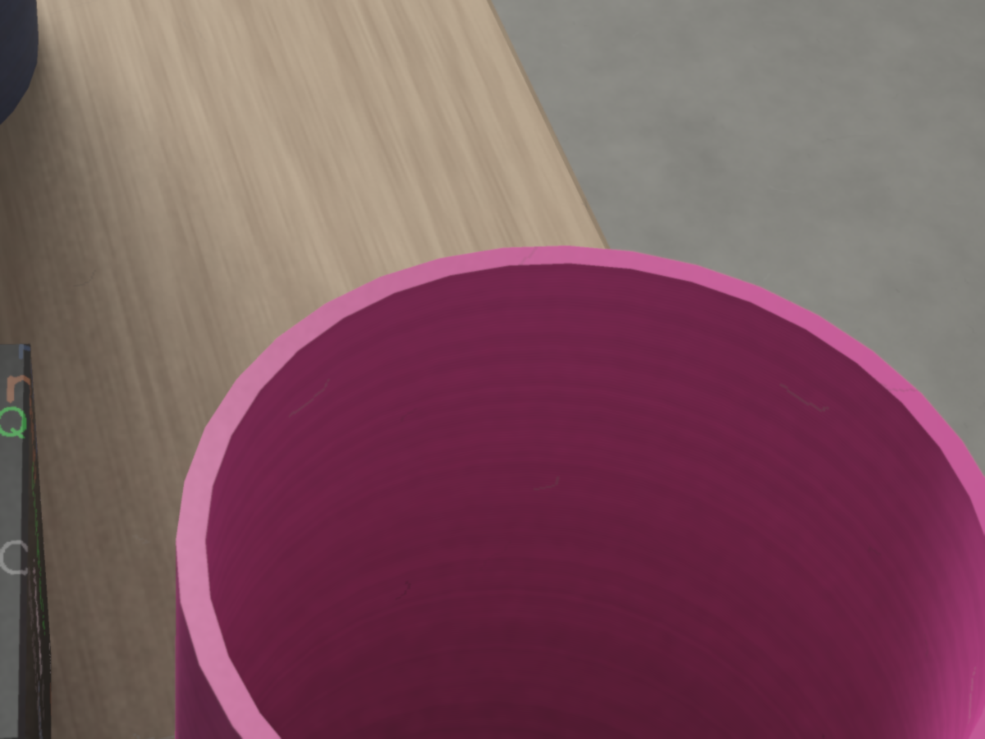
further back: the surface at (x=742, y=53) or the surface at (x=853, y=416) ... the surface at (x=742, y=53)
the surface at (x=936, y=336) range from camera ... 147.1 cm
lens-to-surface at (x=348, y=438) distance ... 27.1 cm
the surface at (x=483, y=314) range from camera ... 26.7 cm
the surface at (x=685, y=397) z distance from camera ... 27.7 cm
